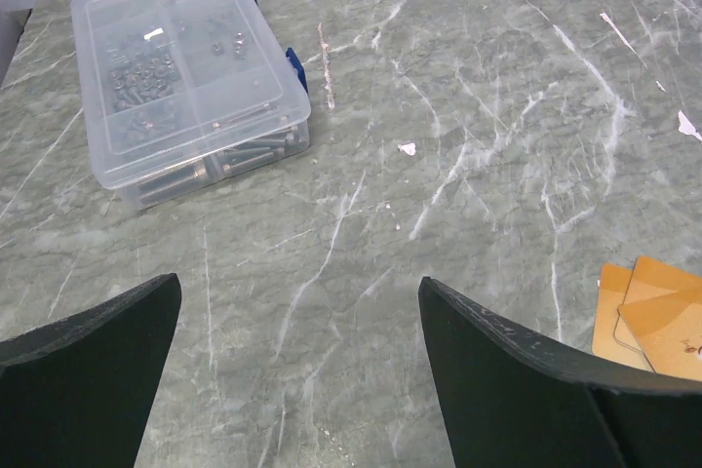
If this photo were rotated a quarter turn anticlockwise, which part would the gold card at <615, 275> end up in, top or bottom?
top
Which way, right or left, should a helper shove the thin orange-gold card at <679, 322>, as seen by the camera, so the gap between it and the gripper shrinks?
left
